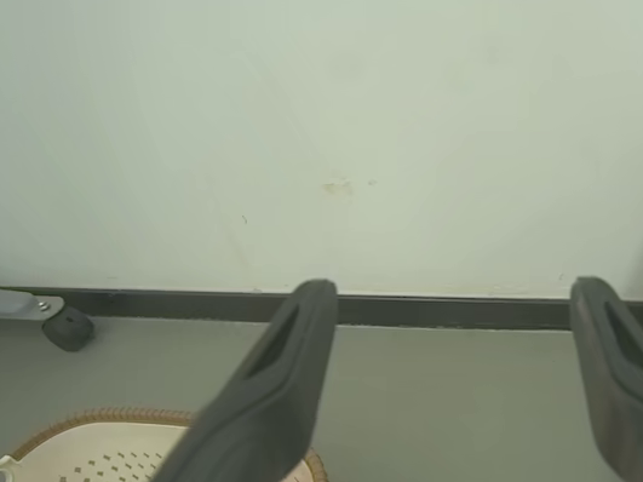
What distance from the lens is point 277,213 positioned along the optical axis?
73.1 cm

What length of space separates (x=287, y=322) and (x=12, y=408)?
2.860ft

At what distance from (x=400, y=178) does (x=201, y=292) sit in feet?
1.174

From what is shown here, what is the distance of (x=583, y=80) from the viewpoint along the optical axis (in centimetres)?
50.1

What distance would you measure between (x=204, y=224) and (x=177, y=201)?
0.039 meters

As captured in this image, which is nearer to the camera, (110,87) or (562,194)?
(562,194)

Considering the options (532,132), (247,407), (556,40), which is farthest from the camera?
(532,132)

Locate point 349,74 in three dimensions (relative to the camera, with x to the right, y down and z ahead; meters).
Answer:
(0.029, -0.160, 0.590)

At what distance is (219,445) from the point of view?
0.264 ft

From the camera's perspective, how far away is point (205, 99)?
0.672m

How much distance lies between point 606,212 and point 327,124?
0.301 metres

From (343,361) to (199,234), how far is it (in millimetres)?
238

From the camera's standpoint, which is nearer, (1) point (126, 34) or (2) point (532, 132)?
(2) point (532, 132)

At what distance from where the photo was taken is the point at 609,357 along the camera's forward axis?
0.085 metres

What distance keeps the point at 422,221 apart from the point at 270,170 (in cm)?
17.5

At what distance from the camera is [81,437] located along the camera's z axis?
0.591m

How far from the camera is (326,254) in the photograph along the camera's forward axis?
74.3cm

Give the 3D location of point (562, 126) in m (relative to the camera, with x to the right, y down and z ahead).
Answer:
(0.225, -0.111, 0.534)

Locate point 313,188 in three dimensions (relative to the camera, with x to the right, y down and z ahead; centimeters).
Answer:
(-0.6, -5.9, 69.0)

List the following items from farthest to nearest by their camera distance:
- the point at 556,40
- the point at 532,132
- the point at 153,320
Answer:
the point at 153,320, the point at 532,132, the point at 556,40

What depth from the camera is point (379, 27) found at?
0.550 meters

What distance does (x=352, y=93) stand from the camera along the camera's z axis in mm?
600

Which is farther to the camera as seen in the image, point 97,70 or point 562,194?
point 97,70
